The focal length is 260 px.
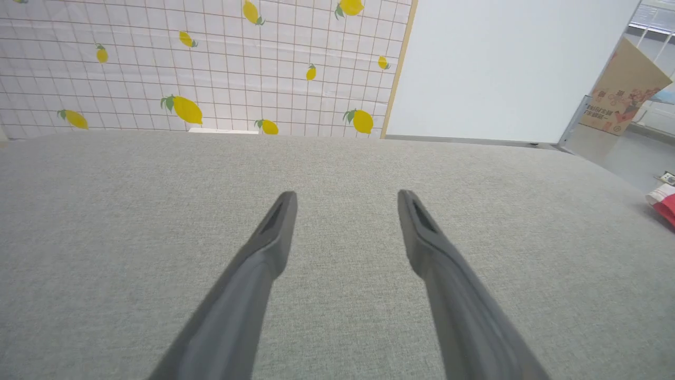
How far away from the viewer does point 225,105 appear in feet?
2.82

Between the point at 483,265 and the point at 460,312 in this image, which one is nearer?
the point at 460,312

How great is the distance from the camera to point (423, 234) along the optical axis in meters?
0.10

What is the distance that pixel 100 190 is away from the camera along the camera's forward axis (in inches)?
10.23

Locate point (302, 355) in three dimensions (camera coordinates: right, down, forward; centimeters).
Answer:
(-2.2, 11.1, 16.2)

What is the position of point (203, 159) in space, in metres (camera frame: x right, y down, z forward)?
(-0.173, -0.029, 0.330)

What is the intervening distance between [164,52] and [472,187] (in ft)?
2.90

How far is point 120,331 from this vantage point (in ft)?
0.52

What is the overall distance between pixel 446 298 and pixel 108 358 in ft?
0.65

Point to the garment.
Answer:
(666,205)

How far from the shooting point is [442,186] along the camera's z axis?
342 mm

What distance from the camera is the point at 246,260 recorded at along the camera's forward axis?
0.249 feet

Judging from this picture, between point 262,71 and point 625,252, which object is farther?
point 262,71

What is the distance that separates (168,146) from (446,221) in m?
0.37

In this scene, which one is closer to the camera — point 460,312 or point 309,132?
point 460,312

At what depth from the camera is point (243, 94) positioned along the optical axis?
2.787 feet

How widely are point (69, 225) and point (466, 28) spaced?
1.21 metres

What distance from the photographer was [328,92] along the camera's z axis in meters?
0.89
